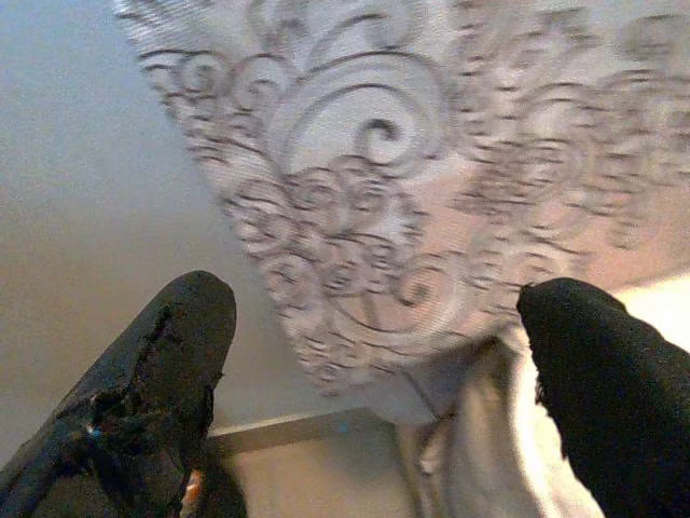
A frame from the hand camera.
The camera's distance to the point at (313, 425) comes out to 79.7cm.
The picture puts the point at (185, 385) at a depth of 7.4cm.
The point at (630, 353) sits 6.9cm from the camera.
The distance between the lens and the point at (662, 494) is 6.2cm.
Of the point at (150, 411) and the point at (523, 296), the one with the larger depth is the point at (523, 296).
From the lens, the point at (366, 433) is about 84.6cm away.
